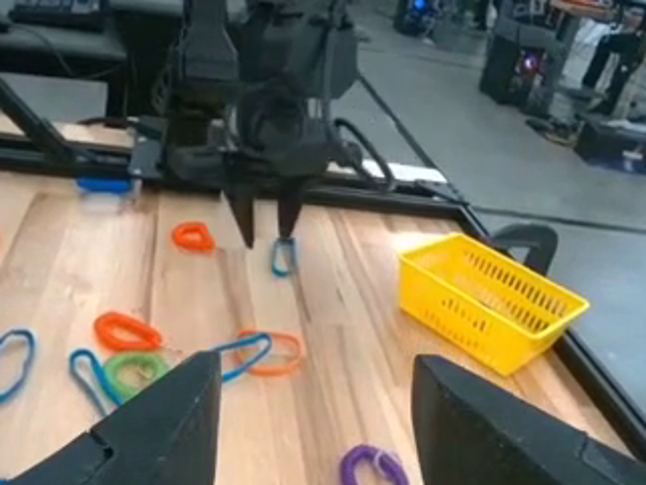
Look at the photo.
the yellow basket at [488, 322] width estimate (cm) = 15.0
